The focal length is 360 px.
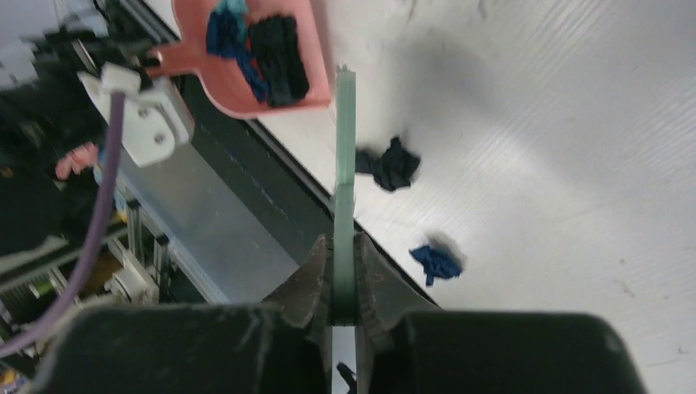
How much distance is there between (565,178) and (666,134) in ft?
0.20

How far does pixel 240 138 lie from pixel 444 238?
0.32 meters

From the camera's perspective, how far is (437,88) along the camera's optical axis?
295mm

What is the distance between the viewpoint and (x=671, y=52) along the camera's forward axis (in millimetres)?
201

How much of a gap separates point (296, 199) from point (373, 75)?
211 millimetres

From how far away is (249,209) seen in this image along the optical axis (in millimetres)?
561

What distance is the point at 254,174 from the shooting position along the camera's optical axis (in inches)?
20.28

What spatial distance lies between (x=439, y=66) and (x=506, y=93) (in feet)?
0.19

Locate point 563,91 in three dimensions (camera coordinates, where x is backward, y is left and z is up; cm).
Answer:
(-24.1, -15.1, 7.2)

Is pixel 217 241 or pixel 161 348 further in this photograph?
pixel 217 241

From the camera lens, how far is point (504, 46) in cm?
25.2

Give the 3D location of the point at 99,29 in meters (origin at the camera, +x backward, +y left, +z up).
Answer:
(-0.604, 0.419, 0.284)

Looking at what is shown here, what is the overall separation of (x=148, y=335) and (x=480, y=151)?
0.30m

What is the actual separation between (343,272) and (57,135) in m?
0.26

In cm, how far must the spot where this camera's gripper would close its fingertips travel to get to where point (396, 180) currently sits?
20.2

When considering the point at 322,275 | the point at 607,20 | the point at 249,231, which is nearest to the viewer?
the point at 322,275

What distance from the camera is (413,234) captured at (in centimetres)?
37.6

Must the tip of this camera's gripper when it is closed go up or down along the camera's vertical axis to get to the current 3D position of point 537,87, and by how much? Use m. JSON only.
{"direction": "up", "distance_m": 0.095}

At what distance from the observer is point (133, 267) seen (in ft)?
3.38

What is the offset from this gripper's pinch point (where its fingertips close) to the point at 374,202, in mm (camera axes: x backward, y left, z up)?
(-242, -35, 11)

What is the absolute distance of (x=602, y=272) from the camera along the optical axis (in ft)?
0.90

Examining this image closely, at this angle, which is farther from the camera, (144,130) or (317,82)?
(317,82)

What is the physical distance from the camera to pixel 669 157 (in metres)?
0.22

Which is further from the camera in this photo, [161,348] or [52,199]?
[52,199]

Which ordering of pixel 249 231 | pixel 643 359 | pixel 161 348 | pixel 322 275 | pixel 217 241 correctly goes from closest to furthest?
pixel 161 348 → pixel 322 275 → pixel 643 359 → pixel 249 231 → pixel 217 241

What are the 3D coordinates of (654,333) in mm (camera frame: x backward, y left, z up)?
(-269, -241, -107)

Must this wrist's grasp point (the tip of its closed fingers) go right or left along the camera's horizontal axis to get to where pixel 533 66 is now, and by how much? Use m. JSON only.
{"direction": "right", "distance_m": 0.134}
